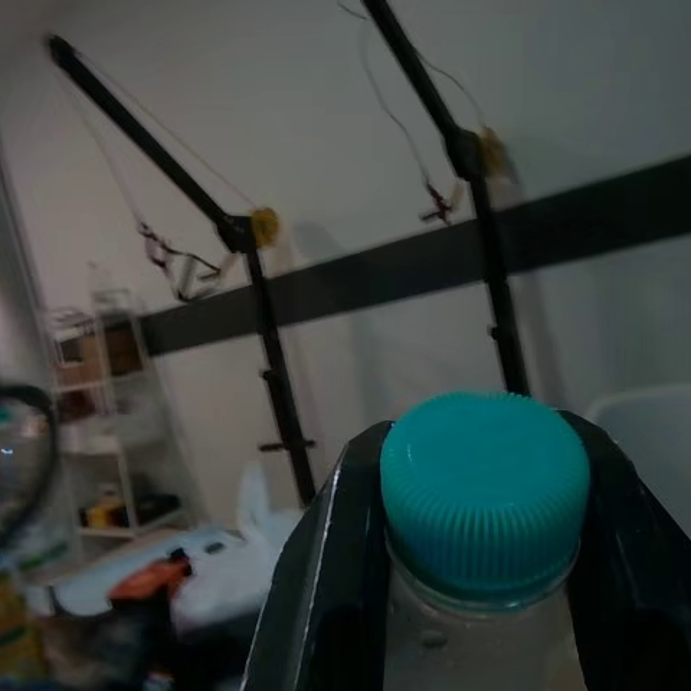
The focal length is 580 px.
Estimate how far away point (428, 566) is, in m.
0.074
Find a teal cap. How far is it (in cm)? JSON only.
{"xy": [485, 471], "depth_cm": 7.4}
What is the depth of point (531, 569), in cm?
7.9
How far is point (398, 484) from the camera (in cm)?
7.1
